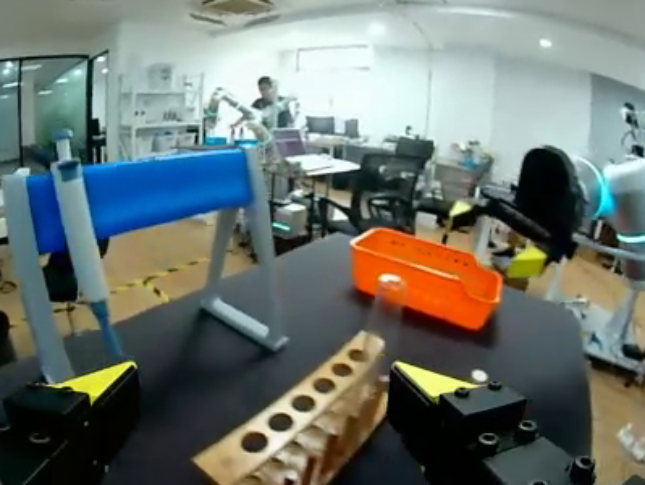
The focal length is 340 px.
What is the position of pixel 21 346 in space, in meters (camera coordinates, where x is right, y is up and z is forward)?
(-1.519, -0.557, 1.203)

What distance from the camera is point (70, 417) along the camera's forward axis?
5.3 cm

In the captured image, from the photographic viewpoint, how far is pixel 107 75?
149.54 inches

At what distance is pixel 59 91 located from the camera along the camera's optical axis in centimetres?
393.1

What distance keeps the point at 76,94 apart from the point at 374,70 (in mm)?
5007

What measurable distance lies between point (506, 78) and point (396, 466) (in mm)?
5286

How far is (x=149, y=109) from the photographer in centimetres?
404.5

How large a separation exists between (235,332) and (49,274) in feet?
3.900

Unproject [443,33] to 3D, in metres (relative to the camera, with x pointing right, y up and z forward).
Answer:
(1.779, 2.803, 3.861)

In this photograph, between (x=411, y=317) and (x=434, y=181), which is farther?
(x=434, y=181)

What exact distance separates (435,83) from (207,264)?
434.0 centimetres

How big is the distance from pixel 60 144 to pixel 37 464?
0.258m

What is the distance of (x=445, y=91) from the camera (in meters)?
4.646

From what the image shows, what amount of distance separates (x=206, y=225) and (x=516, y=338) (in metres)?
3.116

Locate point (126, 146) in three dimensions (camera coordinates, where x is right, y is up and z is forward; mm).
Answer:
(-2602, 1332, 3978)

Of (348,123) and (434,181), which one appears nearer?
(434,181)

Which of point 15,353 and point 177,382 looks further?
point 15,353

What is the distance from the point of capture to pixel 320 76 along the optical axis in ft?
18.857

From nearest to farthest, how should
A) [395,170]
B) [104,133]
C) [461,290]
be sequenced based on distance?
1. [461,290]
2. [395,170]
3. [104,133]

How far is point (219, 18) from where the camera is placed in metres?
3.884

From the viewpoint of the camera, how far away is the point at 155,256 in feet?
8.050

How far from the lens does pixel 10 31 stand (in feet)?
8.181

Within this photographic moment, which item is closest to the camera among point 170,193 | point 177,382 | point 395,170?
point 170,193
